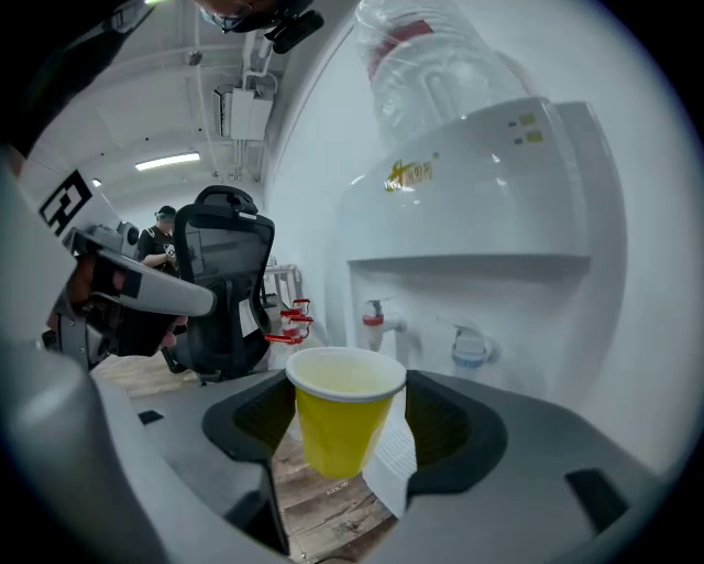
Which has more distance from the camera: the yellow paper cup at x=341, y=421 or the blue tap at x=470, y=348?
blue tap
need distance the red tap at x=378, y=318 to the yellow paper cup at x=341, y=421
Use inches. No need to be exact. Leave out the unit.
5
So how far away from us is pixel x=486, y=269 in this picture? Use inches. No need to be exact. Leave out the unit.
4
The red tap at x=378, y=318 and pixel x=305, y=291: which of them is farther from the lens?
pixel x=305, y=291
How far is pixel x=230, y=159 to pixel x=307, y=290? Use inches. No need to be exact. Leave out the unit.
128
